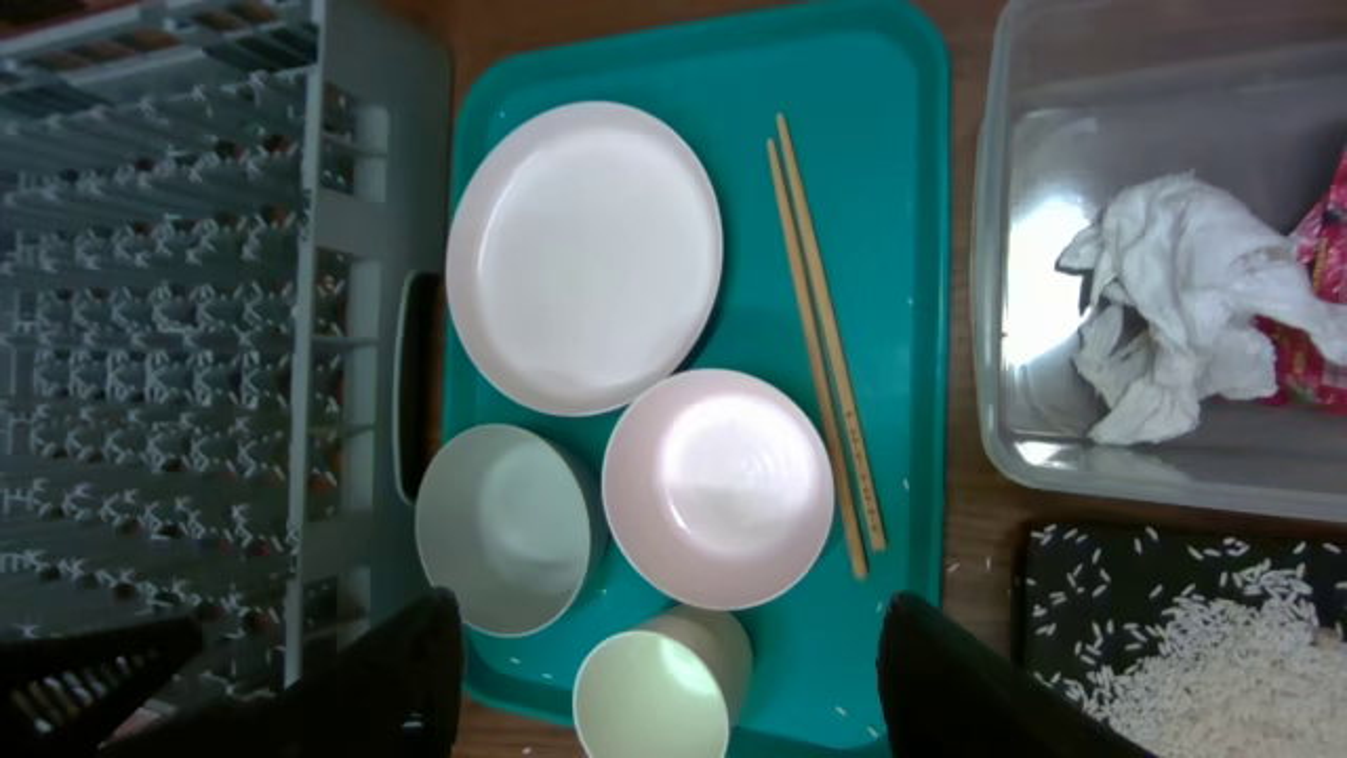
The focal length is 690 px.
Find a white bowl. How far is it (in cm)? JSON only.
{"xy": [512, 537], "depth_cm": 43.7}
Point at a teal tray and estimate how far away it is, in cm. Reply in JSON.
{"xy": [838, 62], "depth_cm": 37.1}
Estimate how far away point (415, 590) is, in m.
0.453
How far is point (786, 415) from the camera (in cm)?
36.6
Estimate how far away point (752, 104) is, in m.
0.389
